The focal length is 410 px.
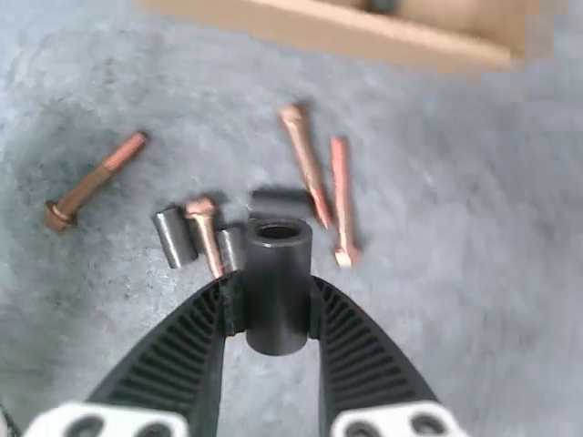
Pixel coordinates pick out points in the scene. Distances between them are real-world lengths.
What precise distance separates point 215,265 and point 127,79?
0.381ft

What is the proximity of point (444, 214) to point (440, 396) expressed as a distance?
0.407 ft

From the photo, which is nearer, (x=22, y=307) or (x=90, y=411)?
(x=90, y=411)

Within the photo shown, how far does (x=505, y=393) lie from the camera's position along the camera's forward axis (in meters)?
0.277

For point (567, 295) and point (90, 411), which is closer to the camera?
point (90, 411)

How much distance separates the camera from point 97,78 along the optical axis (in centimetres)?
23.1

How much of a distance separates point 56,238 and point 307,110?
16.9 centimetres

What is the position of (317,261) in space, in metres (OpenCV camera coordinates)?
(0.011, 0.027, 0.256)

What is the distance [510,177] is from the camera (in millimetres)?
248

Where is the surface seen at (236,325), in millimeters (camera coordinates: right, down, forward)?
(-17, 29, 111)

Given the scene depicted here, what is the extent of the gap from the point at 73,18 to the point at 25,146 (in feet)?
0.252

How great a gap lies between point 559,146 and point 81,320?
1.023 ft

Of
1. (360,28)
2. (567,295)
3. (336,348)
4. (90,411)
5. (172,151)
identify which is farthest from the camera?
(567,295)

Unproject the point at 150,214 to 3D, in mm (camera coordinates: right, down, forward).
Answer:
(-90, -3, 247)

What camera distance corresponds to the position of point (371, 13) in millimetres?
218

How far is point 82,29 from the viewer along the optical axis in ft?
0.740

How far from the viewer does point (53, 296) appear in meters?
0.256

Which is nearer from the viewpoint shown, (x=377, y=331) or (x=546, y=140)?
(x=377, y=331)

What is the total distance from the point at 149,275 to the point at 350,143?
0.482 ft

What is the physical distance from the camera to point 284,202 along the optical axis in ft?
0.764

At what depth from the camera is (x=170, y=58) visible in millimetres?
230

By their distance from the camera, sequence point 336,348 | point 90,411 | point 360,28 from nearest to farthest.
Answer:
point 90,411 → point 336,348 → point 360,28

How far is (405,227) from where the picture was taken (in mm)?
253
